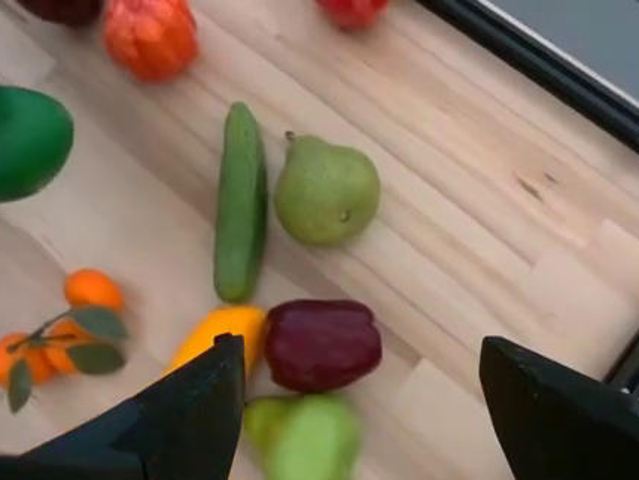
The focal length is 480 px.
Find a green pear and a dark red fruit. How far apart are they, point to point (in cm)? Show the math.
Green pear: at (326, 190), depth ≈ 33.8 cm
Dark red fruit: at (320, 346), depth ≈ 32.7 cm
Gap across the image ≈ 10.8 cm
Depth gap = 33.8 - 32.7 = 1.1 cm
Total distance = sqrt(gap across the image^2 + depth gap^2) = sqrt(10.8^2 + 1.1^2) = 10.9 cm
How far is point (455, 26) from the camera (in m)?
0.434
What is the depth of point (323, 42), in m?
0.437
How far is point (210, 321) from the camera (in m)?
0.354
